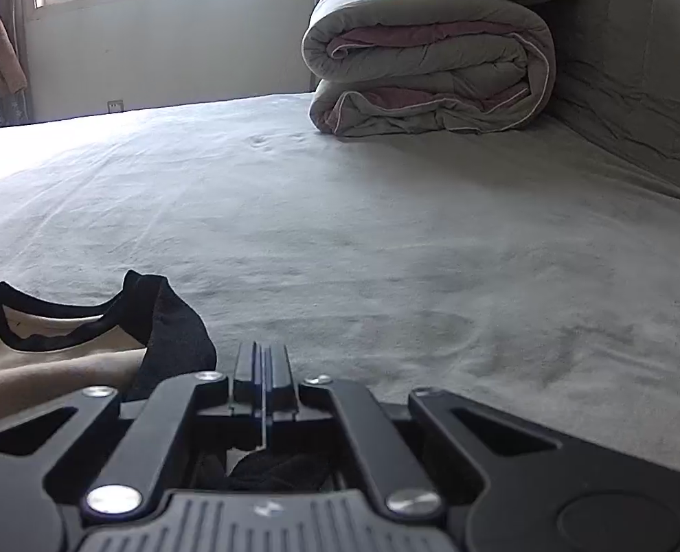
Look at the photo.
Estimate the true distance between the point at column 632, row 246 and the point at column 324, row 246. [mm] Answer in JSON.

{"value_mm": 339}

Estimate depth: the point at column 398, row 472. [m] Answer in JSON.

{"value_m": 0.065}

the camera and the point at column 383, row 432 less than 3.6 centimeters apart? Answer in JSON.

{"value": false}

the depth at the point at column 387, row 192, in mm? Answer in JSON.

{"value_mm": 665}

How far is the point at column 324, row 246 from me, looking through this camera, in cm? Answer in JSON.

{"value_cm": 53.7}

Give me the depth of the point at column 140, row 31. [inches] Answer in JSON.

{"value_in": 85.0}

